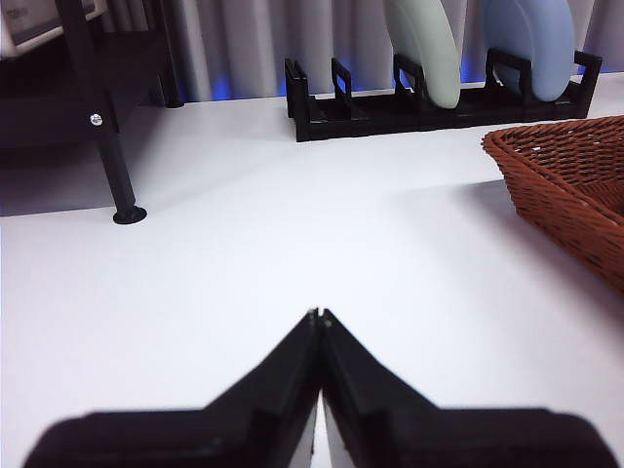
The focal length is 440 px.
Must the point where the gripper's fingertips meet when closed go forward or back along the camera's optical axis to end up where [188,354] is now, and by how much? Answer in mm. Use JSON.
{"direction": "forward", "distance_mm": 133}

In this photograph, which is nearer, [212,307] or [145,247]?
[212,307]

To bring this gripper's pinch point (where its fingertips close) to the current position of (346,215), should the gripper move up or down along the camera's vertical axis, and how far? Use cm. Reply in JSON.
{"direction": "up", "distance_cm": 4.4}

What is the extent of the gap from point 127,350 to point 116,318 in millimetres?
33

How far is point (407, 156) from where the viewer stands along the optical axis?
514 millimetres

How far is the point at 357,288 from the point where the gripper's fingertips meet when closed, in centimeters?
18.3

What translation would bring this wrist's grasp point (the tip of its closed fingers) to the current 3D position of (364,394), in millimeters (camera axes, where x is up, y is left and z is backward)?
(-3, -8, 50)

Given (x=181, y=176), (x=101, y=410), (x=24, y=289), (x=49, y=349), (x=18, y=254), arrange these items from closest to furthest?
(x=101, y=410) → (x=49, y=349) → (x=24, y=289) → (x=18, y=254) → (x=181, y=176)

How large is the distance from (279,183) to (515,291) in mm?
253

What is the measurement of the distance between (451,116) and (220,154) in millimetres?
298

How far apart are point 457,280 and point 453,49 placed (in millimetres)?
320

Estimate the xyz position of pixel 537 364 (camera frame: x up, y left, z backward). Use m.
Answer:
(-0.074, -0.124, -0.253)

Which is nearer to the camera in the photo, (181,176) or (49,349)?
(49,349)

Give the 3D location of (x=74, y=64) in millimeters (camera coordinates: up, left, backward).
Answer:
(124, 178, -323)

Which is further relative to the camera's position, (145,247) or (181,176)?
(181,176)

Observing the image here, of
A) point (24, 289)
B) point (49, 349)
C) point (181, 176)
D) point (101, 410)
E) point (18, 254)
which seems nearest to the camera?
point (101, 410)

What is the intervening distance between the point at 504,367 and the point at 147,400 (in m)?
0.198

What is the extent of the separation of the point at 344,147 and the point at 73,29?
309 millimetres

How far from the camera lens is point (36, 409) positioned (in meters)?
0.236

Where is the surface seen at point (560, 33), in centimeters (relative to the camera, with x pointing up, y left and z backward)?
(23.2, -27.7, -51.2)

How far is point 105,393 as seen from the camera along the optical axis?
0.243 m

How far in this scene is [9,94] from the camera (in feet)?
1.142

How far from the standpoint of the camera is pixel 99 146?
358 millimetres

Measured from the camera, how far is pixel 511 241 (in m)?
0.360

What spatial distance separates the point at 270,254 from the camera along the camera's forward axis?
0.352 meters

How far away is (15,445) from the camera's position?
0.219m

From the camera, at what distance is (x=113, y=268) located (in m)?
0.340
